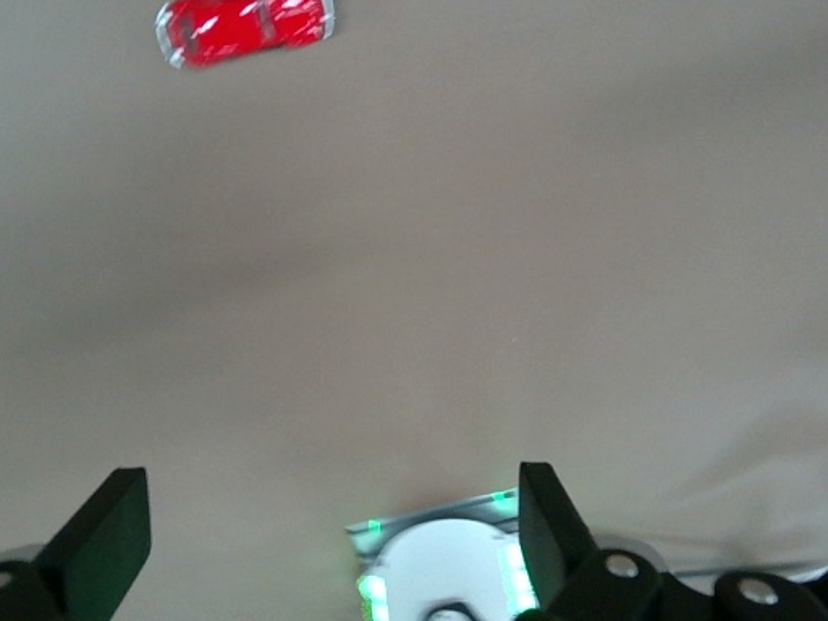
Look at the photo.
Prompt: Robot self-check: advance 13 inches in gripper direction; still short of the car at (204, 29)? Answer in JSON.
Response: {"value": false}

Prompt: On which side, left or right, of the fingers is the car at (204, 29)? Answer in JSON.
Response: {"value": "left"}

